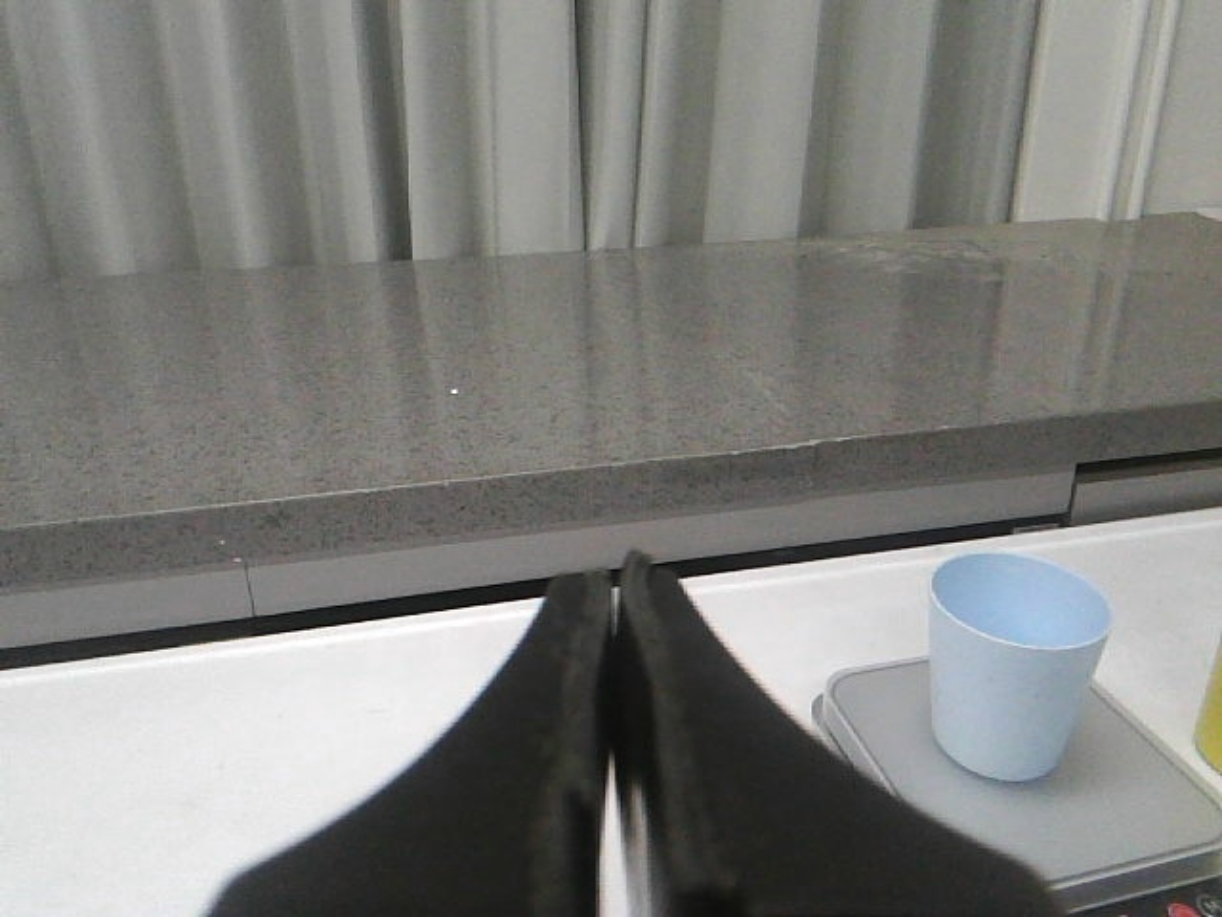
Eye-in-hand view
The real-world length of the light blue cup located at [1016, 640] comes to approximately 4.0 inches.
